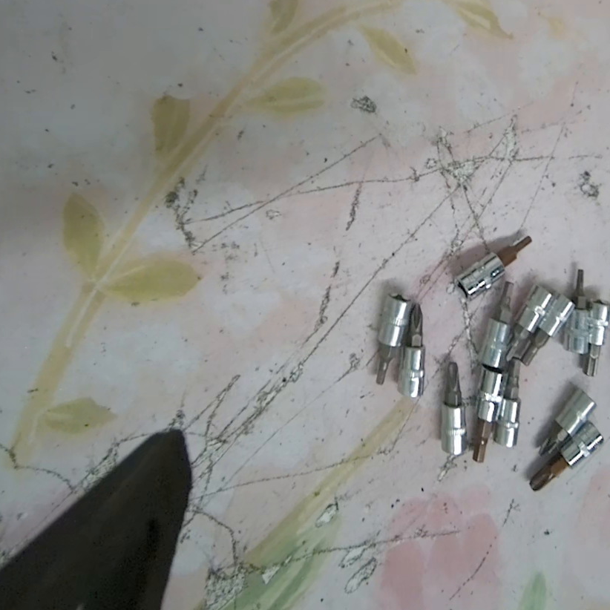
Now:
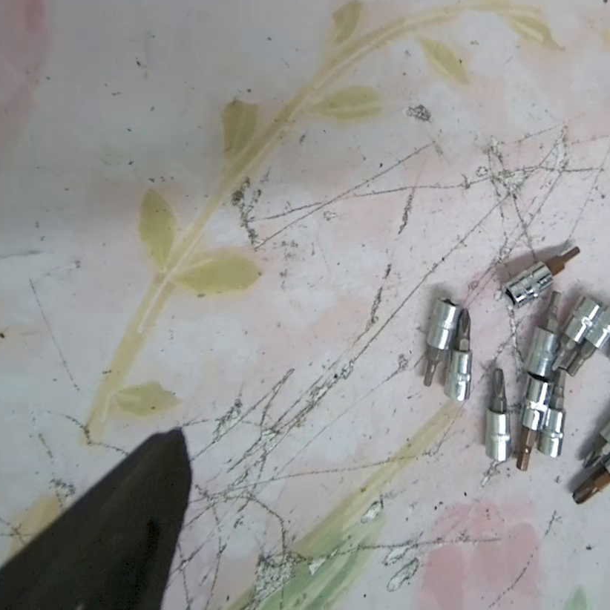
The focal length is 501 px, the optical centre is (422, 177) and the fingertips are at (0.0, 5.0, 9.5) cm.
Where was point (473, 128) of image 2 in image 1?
[421, 118]
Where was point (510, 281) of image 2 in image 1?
[462, 274]
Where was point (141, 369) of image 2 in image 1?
[71, 386]
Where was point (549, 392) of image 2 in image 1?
[504, 382]
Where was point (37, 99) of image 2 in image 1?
out of view
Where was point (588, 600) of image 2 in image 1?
[548, 584]
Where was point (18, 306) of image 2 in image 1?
out of view
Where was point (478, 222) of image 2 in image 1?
[428, 215]
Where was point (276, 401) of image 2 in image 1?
[221, 410]
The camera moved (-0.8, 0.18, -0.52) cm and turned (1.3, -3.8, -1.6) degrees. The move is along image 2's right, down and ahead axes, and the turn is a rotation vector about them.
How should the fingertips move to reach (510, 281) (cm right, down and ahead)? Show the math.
In image 1: (462, 274)
Lens distortion: small
Without the rotation = (462, 274) rotated by (-1.3, 3.8, 1.6) degrees = (493, 288)
Disparity in x = 493 - 510 = -17 px
Pixels from centre = 493 - 422 = 71 px
Depth = (focal length · move right - pixels from centre · move ahead) / disparity = (501 · (-0.8) - 71 · (-0.52)) / (-17) = (-400.8 - (-36.92)) / (-17) = -363.88 / (-17) = 21.4 cm
Right of the camera ≈ 3.7 cm
Down from the camera ≈ 4.2 cm
Offset = (right, down, depth) - fingertips = (3.7, 4.2, 21.4) - (0.0, 5.0, 9.5) = (3.7, -0.8, 11.9) cm
Would closing now pinch that exact spot? no
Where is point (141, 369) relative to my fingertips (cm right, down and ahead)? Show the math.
In image 1: (71, 386)
Lens distortion: small
Without the rotation = (71, 386) rotated by (-1.3, 3.8, 1.6) degrees = (110, 381)
Disparity in x = 110 - 141 = -31 px
Pixels from centre = 110 - 422 = -312 px
Depth = (focal length · move right - pixels from centre · move ahead) / disparity = (501 · (-0.8) - (-312) · (-0.52)) / (-31) = (-400.8 - 162.24) / (-31) = -563.04 / (-31) = 18.2 cm
Right of the camera ≈ -10.2 cm
Down from the camera ≈ 6.6 cm
Offset = (right, down, depth) - fingertips = (-10.2, 6.6, 18.2) - (0.0, 5.0, 9.5) = (-10.2, 1.6, 8.7) cm
Would closing now pinch that exact spot? no
